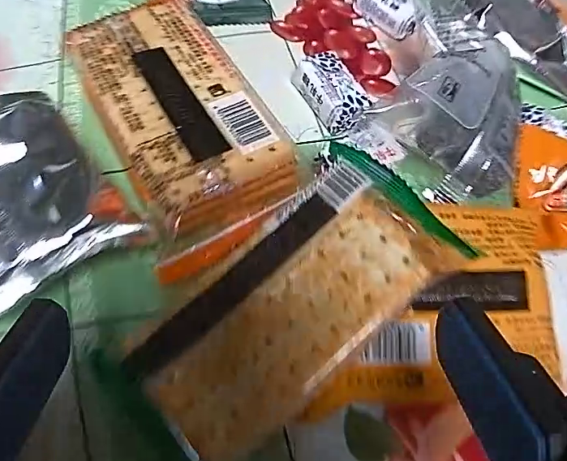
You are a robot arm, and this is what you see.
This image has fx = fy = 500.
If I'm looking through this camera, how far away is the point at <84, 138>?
About 0.187 m from the camera.
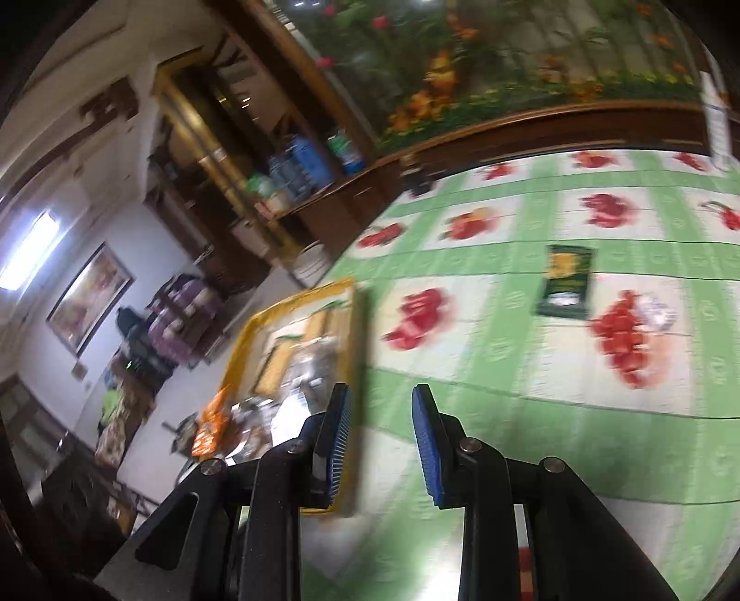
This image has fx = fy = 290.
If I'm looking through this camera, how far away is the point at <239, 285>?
About 3.696 m from the camera.
